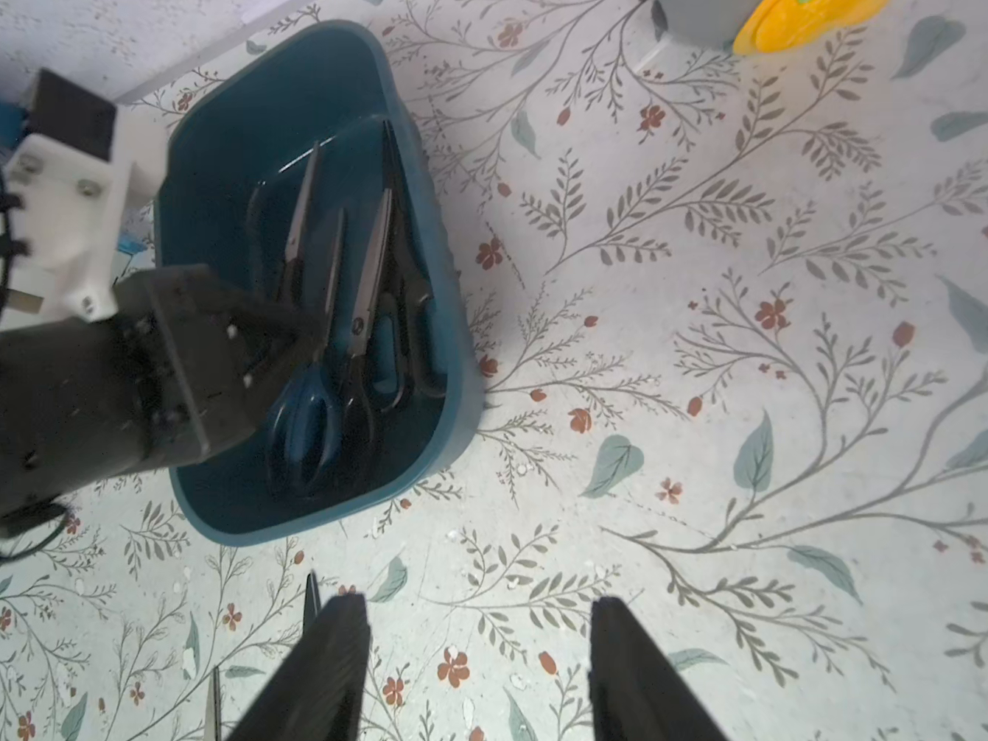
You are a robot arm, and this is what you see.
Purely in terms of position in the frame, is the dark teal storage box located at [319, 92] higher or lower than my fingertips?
In the frame, the dark teal storage box located at [319, 92] appears higher than the fingertips.
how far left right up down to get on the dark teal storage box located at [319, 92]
The offset is 10.1 centimetres to the left and 8.2 centimetres up.
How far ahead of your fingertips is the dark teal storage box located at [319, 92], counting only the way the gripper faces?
28.5 centimetres ahead.
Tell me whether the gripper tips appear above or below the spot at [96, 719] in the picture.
In the picture, the gripper tips are above the spot at [96, 719].
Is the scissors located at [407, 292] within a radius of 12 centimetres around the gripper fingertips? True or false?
false
